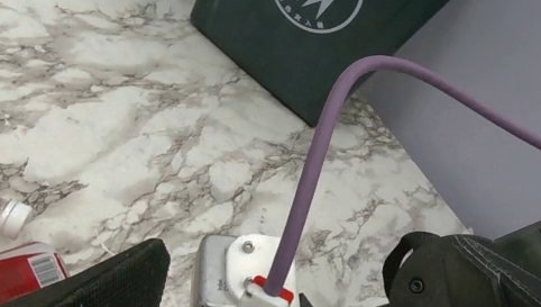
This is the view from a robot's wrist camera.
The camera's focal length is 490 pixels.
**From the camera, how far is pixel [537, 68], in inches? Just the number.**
28.9

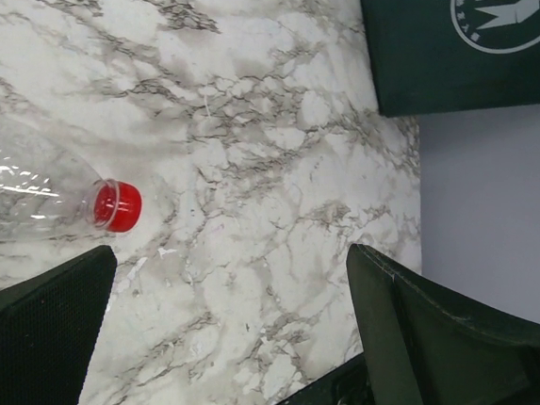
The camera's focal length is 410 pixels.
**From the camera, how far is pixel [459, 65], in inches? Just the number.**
22.1

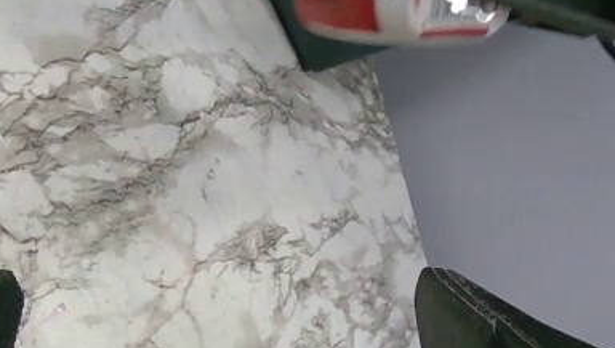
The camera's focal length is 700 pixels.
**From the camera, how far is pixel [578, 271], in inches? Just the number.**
32.3

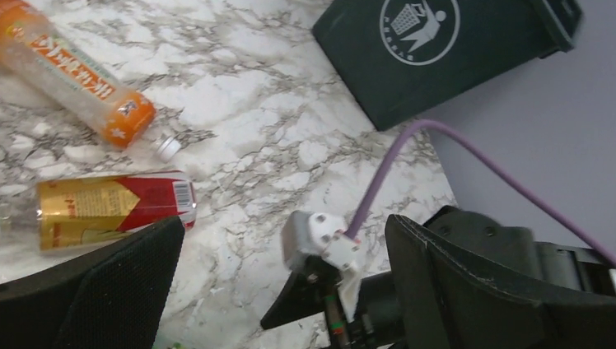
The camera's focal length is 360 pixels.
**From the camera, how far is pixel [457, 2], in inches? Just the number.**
20.7

